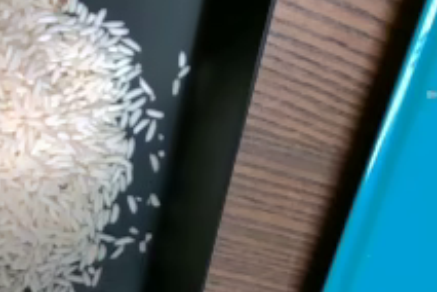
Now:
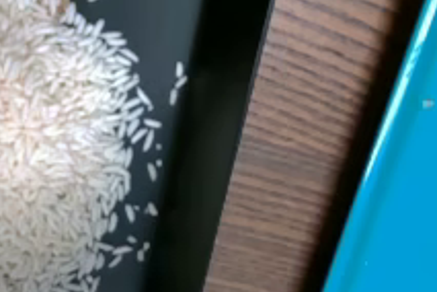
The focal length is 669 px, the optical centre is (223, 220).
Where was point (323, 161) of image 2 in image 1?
[326, 152]
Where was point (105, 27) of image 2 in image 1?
[107, 17]
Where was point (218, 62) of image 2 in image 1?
[221, 54]
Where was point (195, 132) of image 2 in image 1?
[198, 124]
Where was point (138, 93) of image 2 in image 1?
[140, 83]
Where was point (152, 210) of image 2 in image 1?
[154, 201]
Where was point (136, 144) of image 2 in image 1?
[138, 135]
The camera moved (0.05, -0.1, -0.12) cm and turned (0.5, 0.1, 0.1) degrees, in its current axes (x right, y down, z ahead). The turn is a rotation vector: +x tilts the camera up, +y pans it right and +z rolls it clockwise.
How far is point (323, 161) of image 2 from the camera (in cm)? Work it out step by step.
In image 1: (326, 152)
Lens distortion: small
Corrected for the turn = (326, 152) rotated by (-0.5, -0.1, -0.1) degrees = (325, 158)
Shift in y = 158 − 161 = -3 px, too small to triangulate
Depth ≈ 23.1 cm
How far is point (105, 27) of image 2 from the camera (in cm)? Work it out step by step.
In image 1: (107, 17)
Lens distortion: small
Corrected for the turn = (107, 17) rotated by (-0.5, -0.1, -0.1) degrees = (106, 24)
Shift in y = 24 − 27 = -3 px, too small to triangulate
Depth ≈ 19.8 cm
